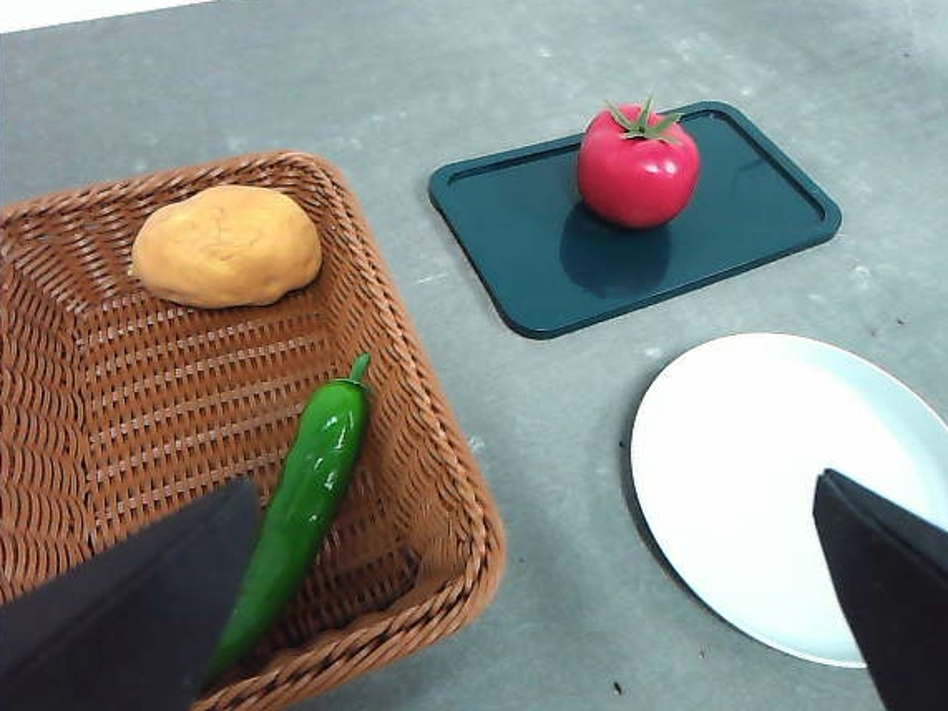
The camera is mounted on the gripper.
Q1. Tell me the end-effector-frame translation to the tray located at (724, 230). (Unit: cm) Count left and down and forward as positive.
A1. (-13.1, 6.1, 41.8)

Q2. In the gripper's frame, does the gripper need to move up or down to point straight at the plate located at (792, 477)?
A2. down

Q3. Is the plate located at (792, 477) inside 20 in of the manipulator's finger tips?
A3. Yep

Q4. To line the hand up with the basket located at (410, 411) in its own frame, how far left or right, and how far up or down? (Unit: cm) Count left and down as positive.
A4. (6.1, 9.7)

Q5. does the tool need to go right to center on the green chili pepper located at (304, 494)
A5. Nope

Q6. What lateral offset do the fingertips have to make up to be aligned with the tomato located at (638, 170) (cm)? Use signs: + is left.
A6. -6.2

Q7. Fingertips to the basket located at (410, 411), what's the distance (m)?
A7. 0.241

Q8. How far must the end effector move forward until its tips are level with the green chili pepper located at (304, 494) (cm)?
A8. 18.3

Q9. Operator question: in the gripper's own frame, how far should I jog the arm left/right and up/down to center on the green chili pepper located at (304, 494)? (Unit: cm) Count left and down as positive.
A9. (10.6, 12.3)

